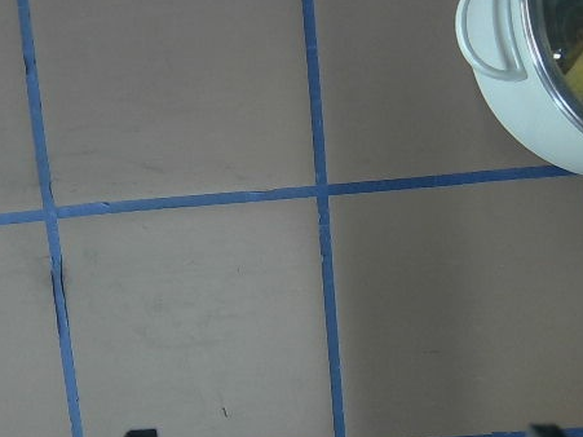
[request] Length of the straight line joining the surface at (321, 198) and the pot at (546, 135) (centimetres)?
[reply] 18.6 cm
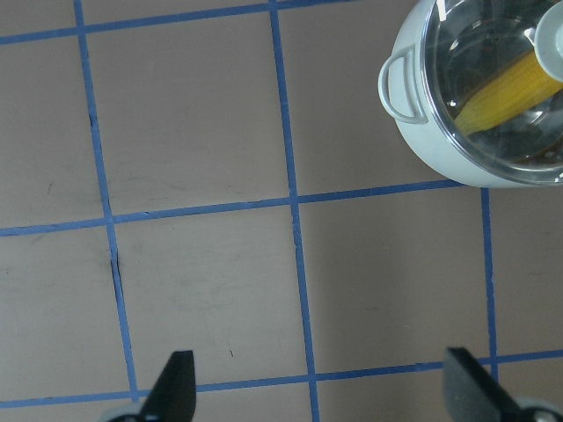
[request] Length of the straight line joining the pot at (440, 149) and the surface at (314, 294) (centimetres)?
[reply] 24.1 cm
